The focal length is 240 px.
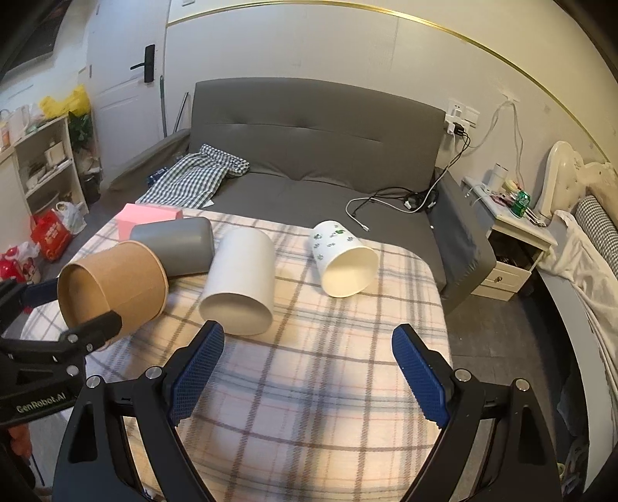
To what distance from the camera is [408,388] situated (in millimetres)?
200

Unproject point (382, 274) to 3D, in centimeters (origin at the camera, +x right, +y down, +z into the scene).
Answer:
(10.2, 2.1, 32.0)

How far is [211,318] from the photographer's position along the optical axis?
8.58 inches

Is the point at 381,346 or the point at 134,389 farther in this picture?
the point at 381,346

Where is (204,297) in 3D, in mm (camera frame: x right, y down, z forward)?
(-89, 33, 190)

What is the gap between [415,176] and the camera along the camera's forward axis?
90.2cm

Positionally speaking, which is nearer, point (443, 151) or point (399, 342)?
point (399, 342)

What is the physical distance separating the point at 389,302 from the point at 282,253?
0.519ft

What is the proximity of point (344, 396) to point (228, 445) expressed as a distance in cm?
11.5

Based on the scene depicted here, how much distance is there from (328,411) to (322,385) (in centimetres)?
2.6

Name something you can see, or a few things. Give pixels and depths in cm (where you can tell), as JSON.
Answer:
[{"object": "table", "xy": [347, 386], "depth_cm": 20.1}, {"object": "leaf-printed cup", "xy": [341, 259]}, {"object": "grey cup", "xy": [177, 243], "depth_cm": 24.0}, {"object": "white cup", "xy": [241, 282], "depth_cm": 19.6}]

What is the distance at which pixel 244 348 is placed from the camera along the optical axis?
8.65 inches

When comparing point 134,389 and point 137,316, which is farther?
point 137,316

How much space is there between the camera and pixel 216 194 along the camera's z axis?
0.83 m

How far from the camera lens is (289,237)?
1.173ft

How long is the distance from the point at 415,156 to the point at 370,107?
0.900 ft

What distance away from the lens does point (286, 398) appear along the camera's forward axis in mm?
187

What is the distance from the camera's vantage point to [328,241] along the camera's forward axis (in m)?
0.27
